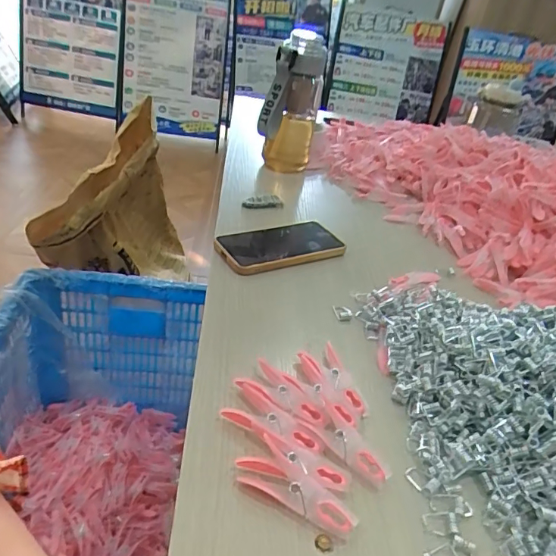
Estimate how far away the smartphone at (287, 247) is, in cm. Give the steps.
Edges: (223, 258), (340, 239)
Real size across the view: about 14.5 cm
Apparent size = sqrt((340 - 223)^2 + (258 - 239)^2) = 119 px
Focal length: about 480 px
Distance from the camera = focal length * real size / apparent size = 480 * 14.5 / 119 = 58.5 cm
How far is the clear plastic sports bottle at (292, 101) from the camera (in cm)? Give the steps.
Edges: (306, 29), (277, 172)
Real size across the view: about 23.1 cm
Apparent size = sqrt((306 - 277)^2 + (172 - 29)^2) = 146 px
Distance from the camera = focal length * real size / apparent size = 480 * 23.1 / 146 = 75.9 cm
